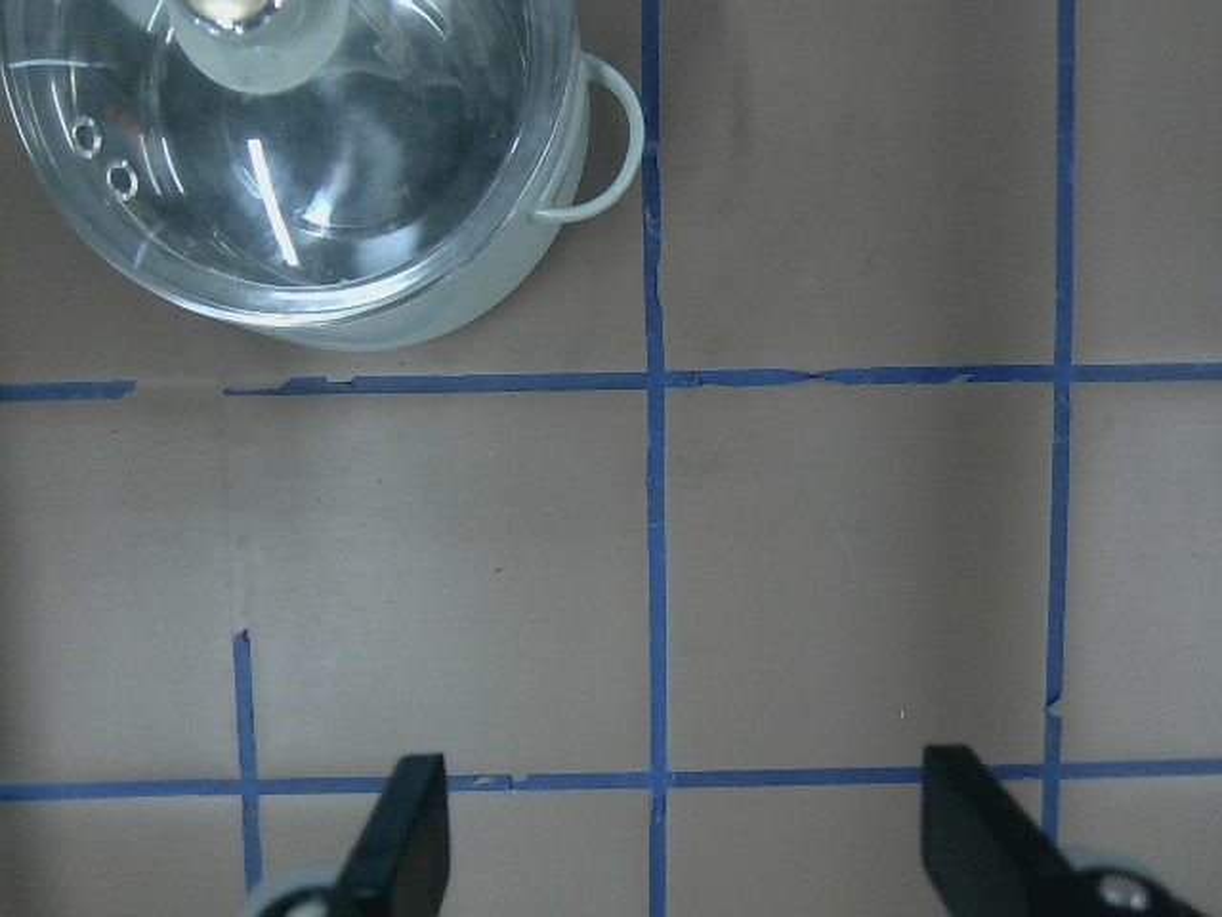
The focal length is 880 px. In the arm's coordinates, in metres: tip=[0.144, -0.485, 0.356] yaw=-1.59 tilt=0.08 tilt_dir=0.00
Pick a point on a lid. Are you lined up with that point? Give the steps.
Lid: at (281, 163)
Going straight down, the gripper lands at: (639, 549)
Offset right in the picture ≈ -0.172 m
Offset up in the picture ≈ 0.199 m
Picture right, in the arm's axes = (cos(yaw), sin(yaw)) = (cos(-1.59), sin(-1.59)) = (-0.019, -1.000)
Picture up, in the arm's axes = (-sin(yaw), cos(yaw)) = (1.000, -0.019)
Move = offset right × picture right + offset up × picture up = -0.172 × (-0.019, -1.000) + 0.199 × (1.000, -0.019) = (0.202, 0.168) m
New position = tip + move = (0.144, -0.485) + (0.202, 0.168) = (0.346, -0.317) m
Length of the move = √(0.202² + 0.168²) = 0.263 m
Lined up (within 0.02 m)? 0.263 ≥ 0.02, so no
